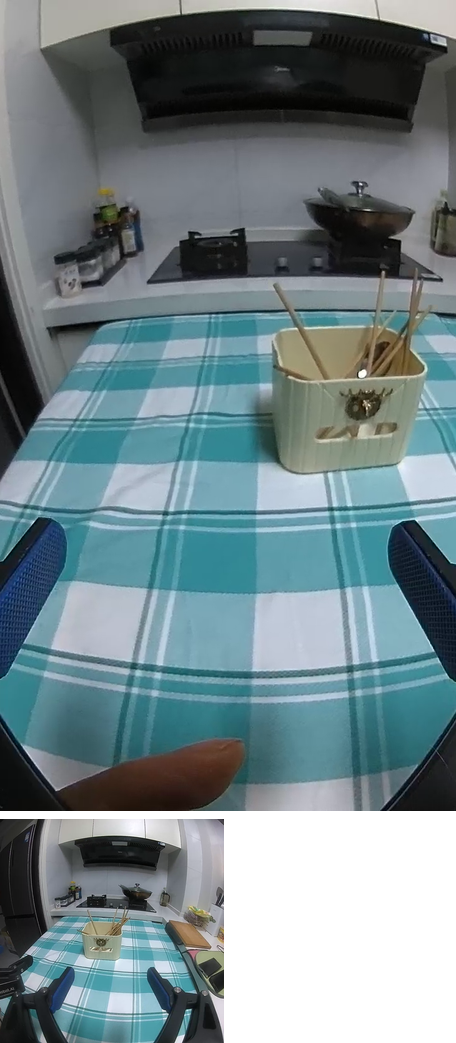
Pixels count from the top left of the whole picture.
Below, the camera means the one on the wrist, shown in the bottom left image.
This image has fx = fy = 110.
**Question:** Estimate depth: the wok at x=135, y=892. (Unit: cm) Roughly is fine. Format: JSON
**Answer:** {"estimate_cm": 93}

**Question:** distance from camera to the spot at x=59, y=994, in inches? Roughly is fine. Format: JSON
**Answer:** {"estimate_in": 3}

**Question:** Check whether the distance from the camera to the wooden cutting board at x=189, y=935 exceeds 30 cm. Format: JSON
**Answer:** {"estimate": true}

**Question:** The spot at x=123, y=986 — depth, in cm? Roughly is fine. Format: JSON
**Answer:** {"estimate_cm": 34}

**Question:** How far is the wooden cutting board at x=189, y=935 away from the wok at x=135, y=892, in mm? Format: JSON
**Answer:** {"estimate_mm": 621}

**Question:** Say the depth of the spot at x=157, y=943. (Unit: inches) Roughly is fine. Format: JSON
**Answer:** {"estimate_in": 22}

